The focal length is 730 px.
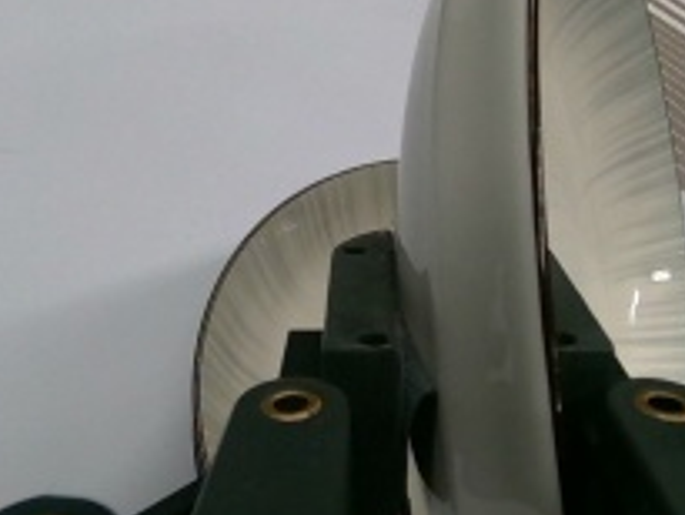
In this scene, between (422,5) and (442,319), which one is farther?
(422,5)

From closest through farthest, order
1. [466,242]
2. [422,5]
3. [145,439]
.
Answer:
[466,242] → [145,439] → [422,5]

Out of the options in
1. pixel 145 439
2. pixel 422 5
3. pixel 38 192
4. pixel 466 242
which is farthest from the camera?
pixel 422 5

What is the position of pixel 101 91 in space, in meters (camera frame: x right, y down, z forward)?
(-0.095, -0.066, 0.290)

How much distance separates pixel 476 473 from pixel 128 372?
15.4 cm

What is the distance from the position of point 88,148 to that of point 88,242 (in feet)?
0.152

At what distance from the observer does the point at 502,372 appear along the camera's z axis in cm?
7.3

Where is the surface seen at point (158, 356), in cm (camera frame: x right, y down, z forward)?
(-5.4, 2.9, 21.6)

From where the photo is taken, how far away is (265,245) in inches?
7.81

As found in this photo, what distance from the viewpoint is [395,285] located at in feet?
0.324

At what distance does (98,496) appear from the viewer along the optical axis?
18.4 centimetres

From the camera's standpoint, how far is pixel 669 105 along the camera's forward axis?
0.395 meters

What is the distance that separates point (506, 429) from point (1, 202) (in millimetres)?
214

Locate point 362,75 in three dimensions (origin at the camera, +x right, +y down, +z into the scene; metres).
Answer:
(0.010, -0.086, 0.342)

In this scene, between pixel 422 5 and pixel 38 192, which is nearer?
pixel 38 192

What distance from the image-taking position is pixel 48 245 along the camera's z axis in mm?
233

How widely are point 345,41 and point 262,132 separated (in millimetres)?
91

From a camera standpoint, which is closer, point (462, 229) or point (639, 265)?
point (462, 229)

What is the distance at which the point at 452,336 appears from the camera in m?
0.078

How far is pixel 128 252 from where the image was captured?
0.239 metres

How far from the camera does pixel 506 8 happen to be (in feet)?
0.255

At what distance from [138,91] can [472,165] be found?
0.804ft
